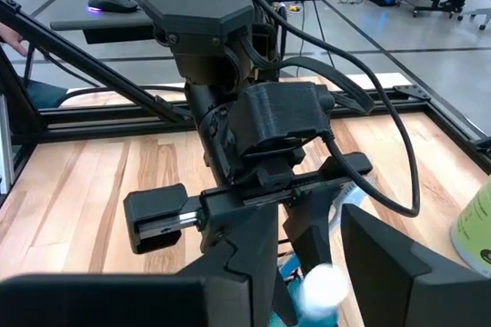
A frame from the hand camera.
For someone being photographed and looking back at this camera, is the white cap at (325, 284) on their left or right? Left.
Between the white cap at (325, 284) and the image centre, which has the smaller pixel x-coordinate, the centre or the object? The centre.
